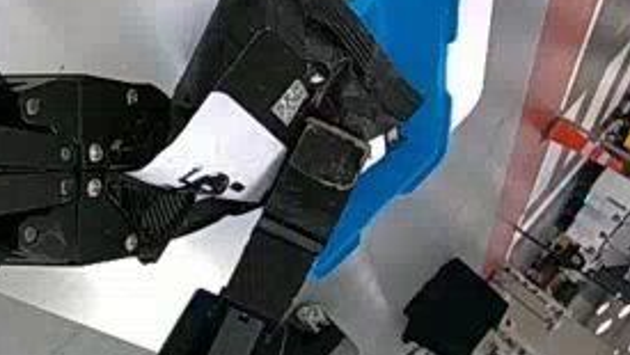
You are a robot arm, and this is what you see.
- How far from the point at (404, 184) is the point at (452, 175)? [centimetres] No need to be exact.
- 308 centimetres
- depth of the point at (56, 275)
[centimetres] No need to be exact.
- 39 centimetres
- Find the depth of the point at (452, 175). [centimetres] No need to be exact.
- 353 centimetres
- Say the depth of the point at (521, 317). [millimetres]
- 6863 millimetres
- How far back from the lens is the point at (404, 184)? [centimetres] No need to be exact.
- 58 centimetres
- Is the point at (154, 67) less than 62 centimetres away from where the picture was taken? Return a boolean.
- true
